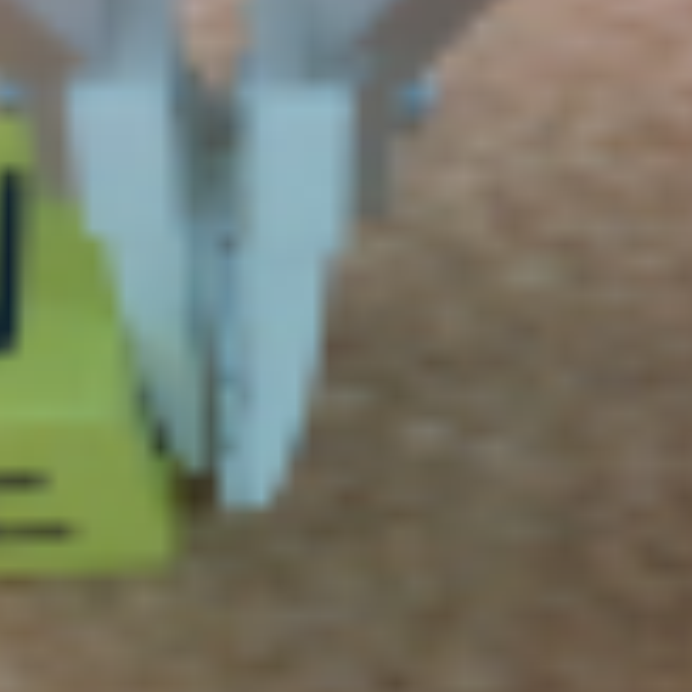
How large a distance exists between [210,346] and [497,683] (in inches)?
3.35

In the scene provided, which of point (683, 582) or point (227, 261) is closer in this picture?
point (683, 582)

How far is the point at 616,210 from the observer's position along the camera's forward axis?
19.9cm

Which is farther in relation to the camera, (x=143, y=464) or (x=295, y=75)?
(x=143, y=464)

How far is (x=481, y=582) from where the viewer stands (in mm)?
178

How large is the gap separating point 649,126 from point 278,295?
0.169ft

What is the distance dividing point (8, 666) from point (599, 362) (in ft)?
0.227

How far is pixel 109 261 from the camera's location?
22.3 cm

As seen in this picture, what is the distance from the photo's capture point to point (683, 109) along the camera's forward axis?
0.205m

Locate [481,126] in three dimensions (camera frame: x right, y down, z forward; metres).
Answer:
(0.016, -0.025, 0.207)

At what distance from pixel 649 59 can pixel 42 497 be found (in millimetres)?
100

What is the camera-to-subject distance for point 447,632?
17.6cm

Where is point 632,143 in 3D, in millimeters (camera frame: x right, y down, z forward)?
(32, -23, 203)

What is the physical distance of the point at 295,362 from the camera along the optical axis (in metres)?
0.234

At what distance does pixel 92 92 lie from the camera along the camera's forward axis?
0.199 meters

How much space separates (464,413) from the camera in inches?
7.39

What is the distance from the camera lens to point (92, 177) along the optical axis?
8.22 inches

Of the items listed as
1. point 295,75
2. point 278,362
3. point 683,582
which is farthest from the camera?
point 278,362

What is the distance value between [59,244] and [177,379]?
0.025m

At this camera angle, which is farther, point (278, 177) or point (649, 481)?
point (278, 177)

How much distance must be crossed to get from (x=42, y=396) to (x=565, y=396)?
0.229 ft

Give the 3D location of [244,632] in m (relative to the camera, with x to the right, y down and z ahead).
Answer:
(-0.010, 0.029, 0.178)

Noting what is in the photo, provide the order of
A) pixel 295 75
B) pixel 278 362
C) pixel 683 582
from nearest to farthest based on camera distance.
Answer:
pixel 683 582, pixel 295 75, pixel 278 362
